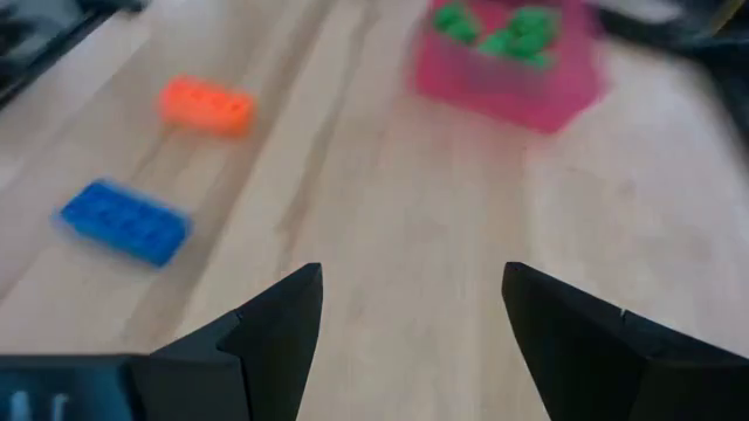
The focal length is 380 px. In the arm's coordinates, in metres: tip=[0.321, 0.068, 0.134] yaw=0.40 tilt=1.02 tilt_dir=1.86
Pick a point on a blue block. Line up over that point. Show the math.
Blue block: at (125, 220)
Where the gripper would land: (352, 390)
Error right in the picture ~ -0.144 m
Error up in the picture ~ 0.080 m
Picture right, in the arm's axes = (cos(yaw), sin(yaw)) = (cos(0.40), sin(0.40)) = (0.921, 0.389)
Picture up, in the arm's axes = (-sin(yaw), cos(yaw)) = (-0.389, 0.921)
Move = error right * picture right + error up * picture up = -0.144 * (0.921, 0.389) + 0.080 * (-0.389, 0.921) = (-0.164, 0.018) m
New position = tip + move = (0.321, 0.068) + (-0.164, 0.018) = (0.157, 0.086) m
Distance to move = sqrt((-0.164)**2 + 0.018**2) = 0.165 m
Lined up before the move (within 0.02 m)? 0.165 >= 0.02, so no
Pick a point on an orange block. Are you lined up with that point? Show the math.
Orange block: at (208, 103)
Where the gripper would land: (352, 390)
Error right in the picture ~ -0.125 m
Error up in the picture ~ 0.191 m
Picture right, in the arm's axes = (cos(yaw), sin(yaw)) = (cos(0.40), sin(0.40)) = (0.921, 0.389)
Picture up, in the arm's axes = (-sin(yaw), cos(yaw)) = (-0.389, 0.921)
Move = error right * picture right + error up * picture up = -0.125 * (0.921, 0.389) + 0.191 * (-0.389, 0.921) = (-0.189, 0.127) m
New position = tip + move = (0.321, 0.068) + (-0.189, 0.127) = (0.132, 0.195) m
Distance to move = sqrt((-0.189)**2 + 0.127**2) = 0.228 m
Lined up (within 0.02 m)? 0.228 >= 0.02, so no
